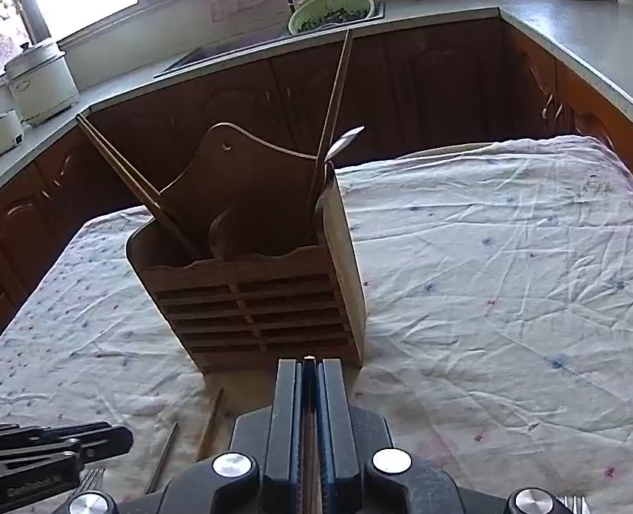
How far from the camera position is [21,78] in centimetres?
145.3

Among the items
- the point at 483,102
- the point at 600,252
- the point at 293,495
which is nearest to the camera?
the point at 293,495

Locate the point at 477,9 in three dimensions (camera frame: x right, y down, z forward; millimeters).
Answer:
(464, -705, 1139)

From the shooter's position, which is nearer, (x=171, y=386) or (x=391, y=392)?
(x=391, y=392)

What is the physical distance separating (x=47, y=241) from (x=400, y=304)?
1.28 metres

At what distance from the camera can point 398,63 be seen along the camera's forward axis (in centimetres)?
128.4

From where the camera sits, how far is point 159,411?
0.36 m

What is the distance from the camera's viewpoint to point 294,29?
1498 mm

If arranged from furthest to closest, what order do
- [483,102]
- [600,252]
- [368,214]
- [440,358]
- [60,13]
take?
1. [60,13]
2. [483,102]
3. [368,214]
4. [600,252]
5. [440,358]

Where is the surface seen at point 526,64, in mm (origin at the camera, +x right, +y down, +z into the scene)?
(526, -478, 1008)

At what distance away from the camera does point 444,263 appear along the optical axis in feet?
1.37

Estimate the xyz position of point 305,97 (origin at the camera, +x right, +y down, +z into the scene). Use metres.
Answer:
(-0.032, -0.498, 1.397)

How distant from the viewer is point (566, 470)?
235 mm

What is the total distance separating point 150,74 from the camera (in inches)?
62.48

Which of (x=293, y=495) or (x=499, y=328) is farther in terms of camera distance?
(x=499, y=328)

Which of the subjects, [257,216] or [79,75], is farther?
[79,75]

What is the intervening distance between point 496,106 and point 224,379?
1263 millimetres

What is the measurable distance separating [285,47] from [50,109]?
99.1 centimetres

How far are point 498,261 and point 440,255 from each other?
0.06 meters

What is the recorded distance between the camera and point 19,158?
1.21 meters

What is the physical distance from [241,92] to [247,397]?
125.0 cm

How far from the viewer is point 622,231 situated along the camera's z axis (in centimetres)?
37.9

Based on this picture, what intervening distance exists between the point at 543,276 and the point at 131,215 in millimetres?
577
